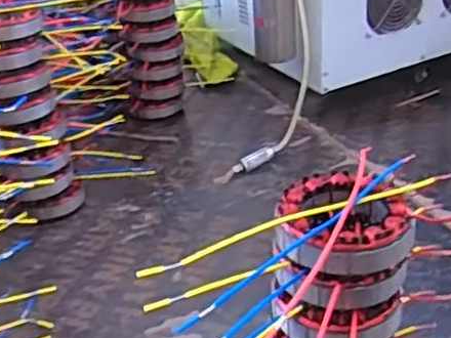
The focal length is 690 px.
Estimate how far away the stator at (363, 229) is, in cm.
44.4
